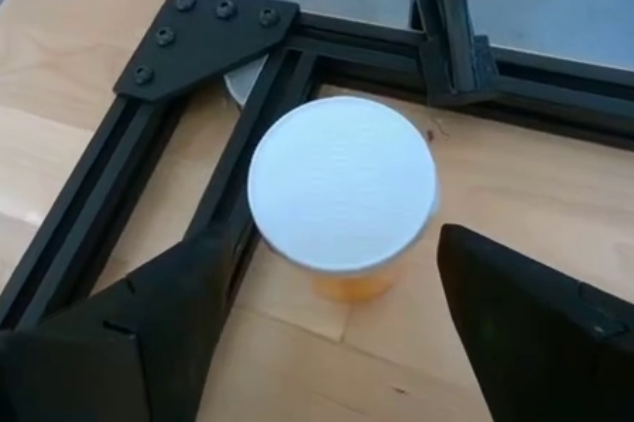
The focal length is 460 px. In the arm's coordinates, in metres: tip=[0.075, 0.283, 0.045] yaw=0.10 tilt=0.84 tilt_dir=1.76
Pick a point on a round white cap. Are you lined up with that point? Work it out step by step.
Round white cap: at (342, 185)
Going straight down, the gripper lands at: (334, 251)
Gap right in the image ≈ 0.002 m
Gap up in the image ≈ 0.015 m
Image right, in the arm's axes = (cos(yaw), sin(yaw)) = (cos(0.10), sin(0.10)) = (0.995, 0.100)
Image up, in the arm's axes = (-sin(yaw), cos(yaw)) = (-0.100, 0.995)
Move = gap right × image right + gap up × image up = 0.002 × (0.995, 0.100) + 0.015 × (-0.100, 0.995) = (0.000, 0.015) m
Target = tip + move = (0.075, 0.283) + (0.000, 0.015) = (0.075, 0.298) m
Length of the move = √(0.000² + 0.015²) = 0.015 m
Lined up (within 0.02 m)? 0.015 < 0.02, so yes
